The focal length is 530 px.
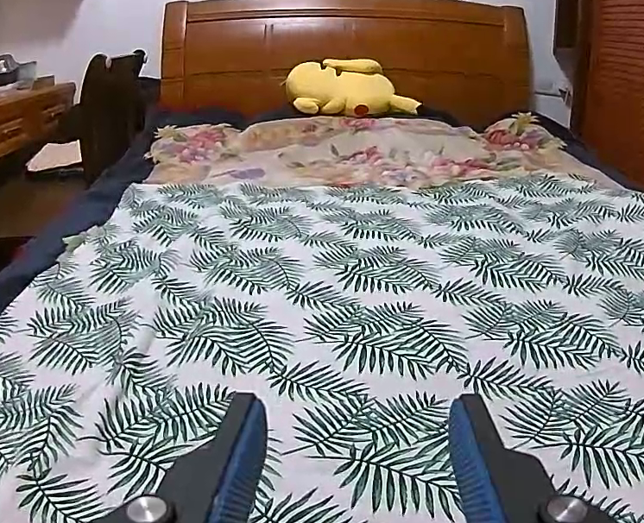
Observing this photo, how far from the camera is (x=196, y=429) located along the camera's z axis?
1.594 feet

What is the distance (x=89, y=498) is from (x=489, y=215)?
2.884 ft

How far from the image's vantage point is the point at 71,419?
0.485m

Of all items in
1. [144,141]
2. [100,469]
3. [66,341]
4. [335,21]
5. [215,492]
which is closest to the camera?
[215,492]

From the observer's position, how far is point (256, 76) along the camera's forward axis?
6.290 feet

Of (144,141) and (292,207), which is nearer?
(292,207)

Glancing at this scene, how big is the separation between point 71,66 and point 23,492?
6.812 ft

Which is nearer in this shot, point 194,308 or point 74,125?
point 194,308

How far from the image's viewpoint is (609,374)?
550 millimetres

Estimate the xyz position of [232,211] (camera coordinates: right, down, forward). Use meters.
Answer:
(-0.183, -0.103, 1.073)

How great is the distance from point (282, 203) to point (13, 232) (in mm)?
731

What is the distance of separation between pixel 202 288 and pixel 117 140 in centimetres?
96.9

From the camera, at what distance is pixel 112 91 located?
1.389 m

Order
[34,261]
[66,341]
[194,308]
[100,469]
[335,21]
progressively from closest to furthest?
1. [100,469]
2. [66,341]
3. [194,308]
4. [34,261]
5. [335,21]

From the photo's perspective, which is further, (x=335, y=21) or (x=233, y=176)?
(x=335, y=21)

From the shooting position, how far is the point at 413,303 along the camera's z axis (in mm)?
727

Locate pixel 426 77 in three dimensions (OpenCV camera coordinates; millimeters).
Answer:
(394, -715, 1938)

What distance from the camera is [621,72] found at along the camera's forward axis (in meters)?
1.434

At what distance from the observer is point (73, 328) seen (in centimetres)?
66.1

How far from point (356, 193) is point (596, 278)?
59.7 centimetres

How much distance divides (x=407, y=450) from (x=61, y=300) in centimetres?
55.2

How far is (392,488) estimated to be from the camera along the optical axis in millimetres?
423

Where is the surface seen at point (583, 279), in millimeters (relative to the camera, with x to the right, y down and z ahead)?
(411, 27, 766)
